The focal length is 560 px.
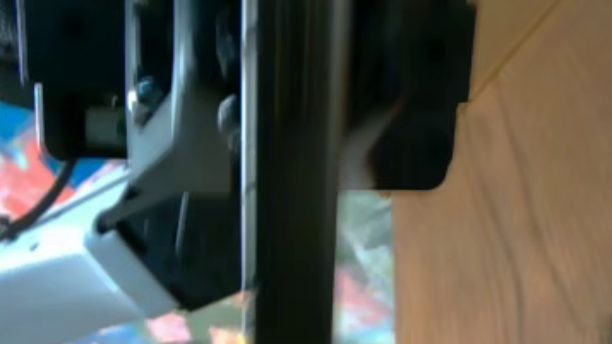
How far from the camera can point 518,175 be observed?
1.949 feet

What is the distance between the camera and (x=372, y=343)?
3.939 ft

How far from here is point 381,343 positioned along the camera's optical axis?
1.195 meters

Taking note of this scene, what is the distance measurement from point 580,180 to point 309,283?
0.490 m

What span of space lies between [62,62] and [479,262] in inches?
21.29

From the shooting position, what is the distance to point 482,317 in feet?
1.794

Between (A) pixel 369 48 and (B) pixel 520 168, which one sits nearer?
(A) pixel 369 48

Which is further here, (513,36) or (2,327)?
(513,36)

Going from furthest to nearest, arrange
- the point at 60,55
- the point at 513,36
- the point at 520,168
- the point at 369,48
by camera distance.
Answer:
1. the point at 513,36
2. the point at 520,168
3. the point at 60,55
4. the point at 369,48

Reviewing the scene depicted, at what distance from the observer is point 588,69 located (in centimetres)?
55.3

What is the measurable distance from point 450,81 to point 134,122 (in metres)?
0.074

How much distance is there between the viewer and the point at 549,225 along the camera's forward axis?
50.9cm

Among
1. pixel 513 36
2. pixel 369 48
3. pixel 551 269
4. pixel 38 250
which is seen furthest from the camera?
pixel 513 36

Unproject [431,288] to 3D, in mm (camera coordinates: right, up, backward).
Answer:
(154, -143, -667)

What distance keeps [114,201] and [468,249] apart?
0.473 metres

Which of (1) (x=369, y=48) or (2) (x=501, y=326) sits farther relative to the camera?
(2) (x=501, y=326)

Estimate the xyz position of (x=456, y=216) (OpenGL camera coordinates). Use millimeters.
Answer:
(191, -56, -683)

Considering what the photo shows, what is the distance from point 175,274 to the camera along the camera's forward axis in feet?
0.758

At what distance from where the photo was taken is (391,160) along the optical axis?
0.128 m

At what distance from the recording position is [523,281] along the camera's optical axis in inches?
20.10

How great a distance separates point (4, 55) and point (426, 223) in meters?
0.628

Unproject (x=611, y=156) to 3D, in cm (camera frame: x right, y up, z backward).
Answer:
(27.5, 1.4, -46.8)

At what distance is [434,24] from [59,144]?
0.092 meters
